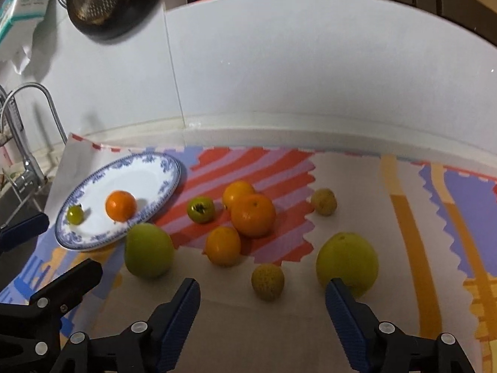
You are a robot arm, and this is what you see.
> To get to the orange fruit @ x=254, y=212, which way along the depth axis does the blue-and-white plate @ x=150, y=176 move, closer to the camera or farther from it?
Closer
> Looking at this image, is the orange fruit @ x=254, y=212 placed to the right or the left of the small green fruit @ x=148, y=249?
Right
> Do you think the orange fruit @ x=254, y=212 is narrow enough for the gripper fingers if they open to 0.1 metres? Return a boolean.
True
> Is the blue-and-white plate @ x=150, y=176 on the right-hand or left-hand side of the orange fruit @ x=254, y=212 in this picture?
Left
